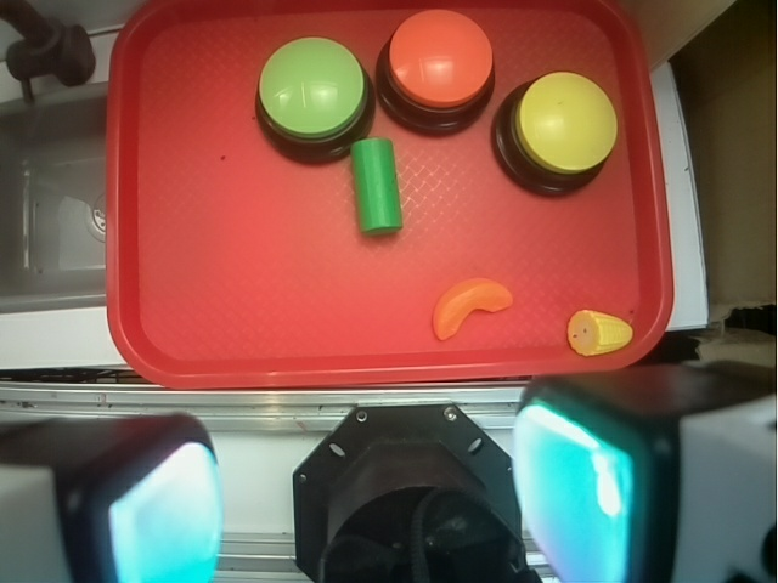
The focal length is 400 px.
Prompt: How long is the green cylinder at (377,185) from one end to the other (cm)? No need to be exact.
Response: Approx. 6 centimeters

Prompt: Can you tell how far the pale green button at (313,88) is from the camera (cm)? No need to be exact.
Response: Approx. 26 centimeters

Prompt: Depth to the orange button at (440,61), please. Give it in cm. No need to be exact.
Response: Approx. 27 centimeters

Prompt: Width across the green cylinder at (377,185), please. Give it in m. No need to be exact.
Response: Approx. 0.03 meters

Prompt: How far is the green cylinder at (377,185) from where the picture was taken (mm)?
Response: Approx. 270 millimeters

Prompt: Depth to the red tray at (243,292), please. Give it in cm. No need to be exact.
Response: Approx. 29 centimeters

